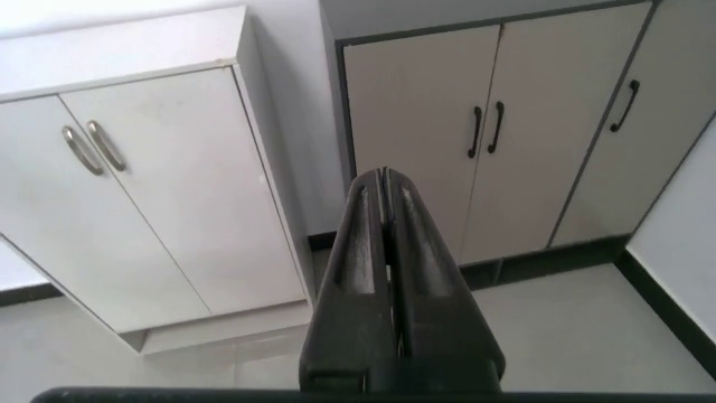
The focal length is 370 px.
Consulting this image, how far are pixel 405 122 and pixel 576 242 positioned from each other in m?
0.735

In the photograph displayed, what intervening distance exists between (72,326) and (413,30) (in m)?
1.419

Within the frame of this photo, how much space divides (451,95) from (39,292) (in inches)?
61.54

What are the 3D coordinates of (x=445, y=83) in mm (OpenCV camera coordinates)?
(164, -210, 659)

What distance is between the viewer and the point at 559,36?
2.080ft

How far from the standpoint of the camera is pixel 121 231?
781 millimetres

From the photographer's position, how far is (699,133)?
858mm

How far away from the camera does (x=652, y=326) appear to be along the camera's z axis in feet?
3.541

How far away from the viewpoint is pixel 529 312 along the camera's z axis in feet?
3.734

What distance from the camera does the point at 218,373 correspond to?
1.093 m

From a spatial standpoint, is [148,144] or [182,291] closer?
[148,144]

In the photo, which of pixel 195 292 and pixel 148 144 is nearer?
pixel 148 144

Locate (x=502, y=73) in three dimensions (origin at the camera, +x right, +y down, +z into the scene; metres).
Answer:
(0.269, -0.230, 0.663)

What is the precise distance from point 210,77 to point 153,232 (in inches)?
15.71

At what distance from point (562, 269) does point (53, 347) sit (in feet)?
5.528

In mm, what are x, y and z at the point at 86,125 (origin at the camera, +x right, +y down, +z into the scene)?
(-451, -123, 611)

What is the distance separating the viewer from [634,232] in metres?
1.100

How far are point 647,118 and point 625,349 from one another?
2.221 feet

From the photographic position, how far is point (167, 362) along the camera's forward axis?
3.683 feet

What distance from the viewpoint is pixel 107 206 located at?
73.0 cm
